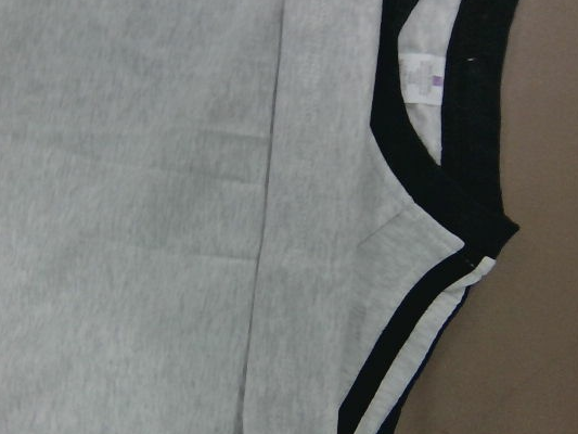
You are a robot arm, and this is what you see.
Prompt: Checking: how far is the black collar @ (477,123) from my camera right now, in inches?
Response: 9.9

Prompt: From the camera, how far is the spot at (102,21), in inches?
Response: 10.5

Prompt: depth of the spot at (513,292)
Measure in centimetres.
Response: 24.3

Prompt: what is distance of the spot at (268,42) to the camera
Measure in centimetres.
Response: 26.1

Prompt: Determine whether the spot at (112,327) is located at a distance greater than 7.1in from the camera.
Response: yes

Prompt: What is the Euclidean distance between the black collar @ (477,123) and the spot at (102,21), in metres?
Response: 0.203

